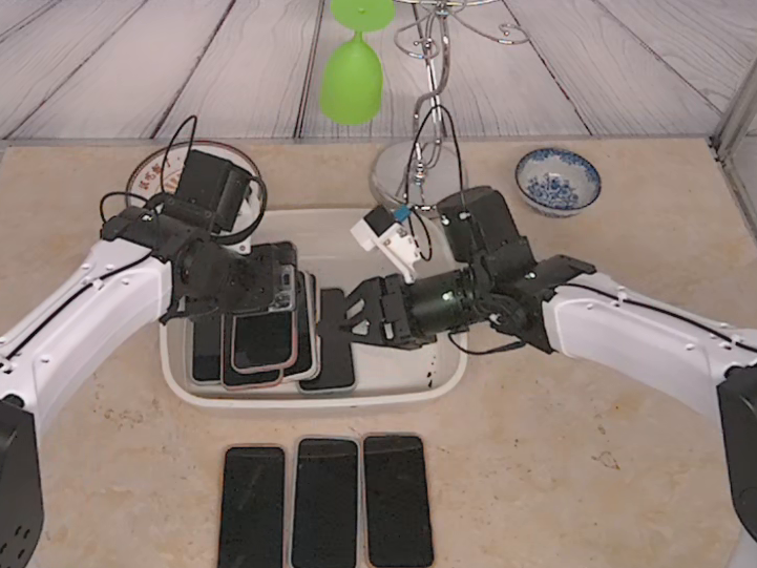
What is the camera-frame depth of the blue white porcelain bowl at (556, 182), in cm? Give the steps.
Real span ≈ 12.2 cm
Edge pixels: (512, 182), (600, 182)
Span in pixels = 600 - 512 = 88 px
Focal length ≈ 790 px
Depth = focal length · real span / span in pixels = 790 · 12.2 / 88 = 109.5 cm
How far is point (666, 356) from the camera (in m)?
0.56
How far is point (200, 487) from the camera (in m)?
0.89
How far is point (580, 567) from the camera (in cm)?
83.5
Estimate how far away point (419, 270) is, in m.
0.81
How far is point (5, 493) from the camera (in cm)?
45.4
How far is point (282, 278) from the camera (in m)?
0.81
